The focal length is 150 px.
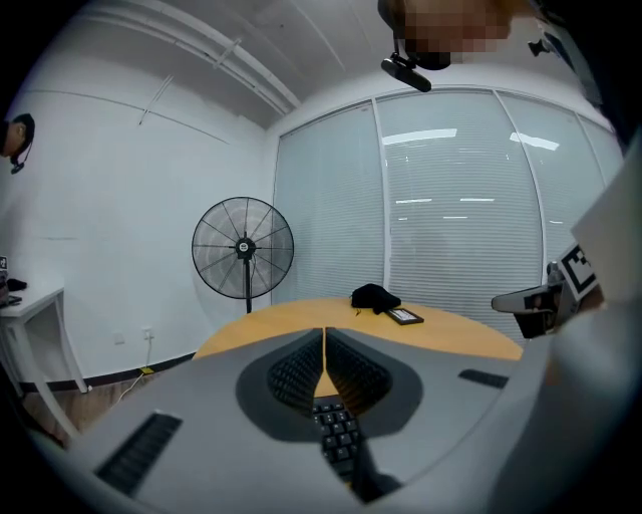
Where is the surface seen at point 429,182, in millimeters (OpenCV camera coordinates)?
(675, -475, 779)

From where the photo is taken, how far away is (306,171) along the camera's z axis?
1232mm

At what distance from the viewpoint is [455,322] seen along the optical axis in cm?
47.3

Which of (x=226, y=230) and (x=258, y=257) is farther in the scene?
(x=258, y=257)

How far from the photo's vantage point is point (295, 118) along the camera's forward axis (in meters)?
1.28

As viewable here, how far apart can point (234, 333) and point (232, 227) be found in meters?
0.83

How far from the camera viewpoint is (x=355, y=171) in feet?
3.35

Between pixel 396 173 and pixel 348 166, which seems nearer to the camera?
pixel 396 173

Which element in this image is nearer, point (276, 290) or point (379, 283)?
point (379, 283)

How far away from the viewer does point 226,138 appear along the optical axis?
3.679ft

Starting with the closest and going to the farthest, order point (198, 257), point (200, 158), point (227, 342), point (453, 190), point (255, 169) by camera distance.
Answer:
point (227, 342) < point (453, 190) < point (198, 257) < point (200, 158) < point (255, 169)

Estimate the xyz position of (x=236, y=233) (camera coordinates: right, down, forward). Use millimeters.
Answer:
(-632, -180, 1023)

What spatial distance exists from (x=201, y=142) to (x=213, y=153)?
153 millimetres

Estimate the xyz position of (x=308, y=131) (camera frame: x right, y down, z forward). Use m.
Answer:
(-0.134, -1.233, 1.221)

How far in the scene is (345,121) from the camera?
1037mm

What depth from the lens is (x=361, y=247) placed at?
1.02m

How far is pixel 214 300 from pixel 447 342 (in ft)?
5.03

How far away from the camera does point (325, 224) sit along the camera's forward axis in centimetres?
114.9

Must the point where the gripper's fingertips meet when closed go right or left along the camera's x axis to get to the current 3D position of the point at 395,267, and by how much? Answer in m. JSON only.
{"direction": "right", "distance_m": 0.460}

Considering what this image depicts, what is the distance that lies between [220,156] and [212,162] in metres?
0.11

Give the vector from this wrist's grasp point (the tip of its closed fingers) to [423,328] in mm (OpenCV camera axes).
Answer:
(362, 205, 354)

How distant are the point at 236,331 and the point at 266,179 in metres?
1.51

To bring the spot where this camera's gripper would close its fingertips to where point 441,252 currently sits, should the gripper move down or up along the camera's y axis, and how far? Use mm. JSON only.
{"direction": "up", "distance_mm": 85}

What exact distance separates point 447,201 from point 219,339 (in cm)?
126.6

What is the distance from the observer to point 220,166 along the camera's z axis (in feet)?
3.66

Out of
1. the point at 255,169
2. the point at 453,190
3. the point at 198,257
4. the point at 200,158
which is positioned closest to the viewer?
the point at 453,190

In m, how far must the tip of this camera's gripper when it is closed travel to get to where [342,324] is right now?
0.47
